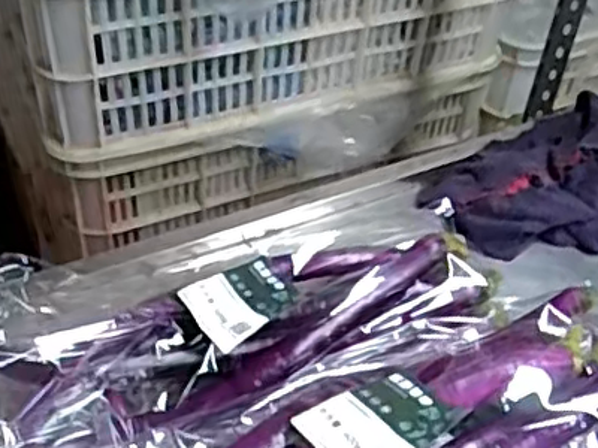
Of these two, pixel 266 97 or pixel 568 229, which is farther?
pixel 266 97

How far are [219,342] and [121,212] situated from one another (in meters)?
0.47

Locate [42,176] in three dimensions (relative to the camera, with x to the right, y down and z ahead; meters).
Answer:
(-0.370, -0.068, 1.224)

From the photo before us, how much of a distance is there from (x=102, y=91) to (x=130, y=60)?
0.152ft

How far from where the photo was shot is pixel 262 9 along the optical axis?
3.015 ft

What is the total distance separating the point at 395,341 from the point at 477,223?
0.598 feet

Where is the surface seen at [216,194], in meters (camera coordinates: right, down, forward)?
(-0.107, -0.038, 1.087)

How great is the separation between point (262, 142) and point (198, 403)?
0.51 metres

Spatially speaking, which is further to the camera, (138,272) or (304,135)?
(304,135)

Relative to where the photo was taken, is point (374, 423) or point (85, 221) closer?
point (374, 423)

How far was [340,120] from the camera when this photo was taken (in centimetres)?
102.1

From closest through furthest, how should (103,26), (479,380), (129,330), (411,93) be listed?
(479,380) → (129,330) → (103,26) → (411,93)

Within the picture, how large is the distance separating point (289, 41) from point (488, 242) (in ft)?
1.20

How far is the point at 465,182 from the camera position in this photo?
2.515 feet

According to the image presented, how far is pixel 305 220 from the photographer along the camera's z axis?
0.76m

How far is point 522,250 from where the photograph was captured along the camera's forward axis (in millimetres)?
751

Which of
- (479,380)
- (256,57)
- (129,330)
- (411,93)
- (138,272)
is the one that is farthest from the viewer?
(411,93)

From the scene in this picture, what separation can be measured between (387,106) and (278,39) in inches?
7.40

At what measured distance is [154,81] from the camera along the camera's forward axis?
923 millimetres

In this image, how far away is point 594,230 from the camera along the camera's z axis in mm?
757

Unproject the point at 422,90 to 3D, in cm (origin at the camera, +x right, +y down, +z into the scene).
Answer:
(16.2, -17.5, 109.4)

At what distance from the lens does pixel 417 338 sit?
62.0cm

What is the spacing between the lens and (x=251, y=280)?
2.075 ft
